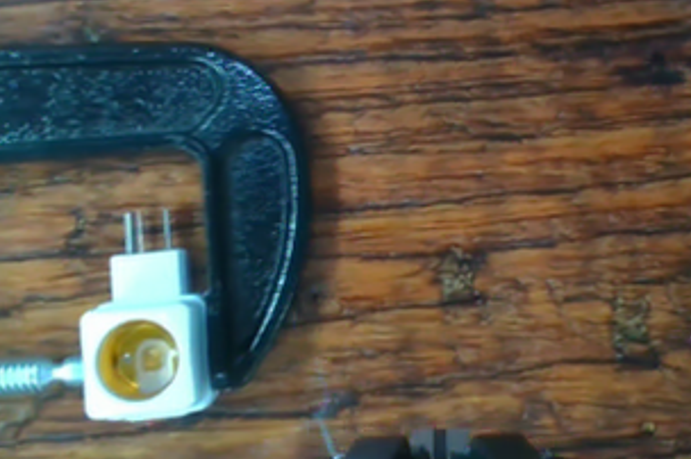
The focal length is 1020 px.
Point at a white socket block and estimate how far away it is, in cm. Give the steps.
Pixel: (178, 314)
Endpoints: (84, 363), (204, 355)
Size in pixels = √((204 − 84)² + (363 − 355)²) = 120 px
Physical size ≈ 4.2 cm
Depth = focal length × physical size ÷ size in pixels = 1020 × 4.2 ÷ 120 = 35.7 cm
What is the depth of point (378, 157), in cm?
43.3
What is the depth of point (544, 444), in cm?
43.3
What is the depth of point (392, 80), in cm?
43.6
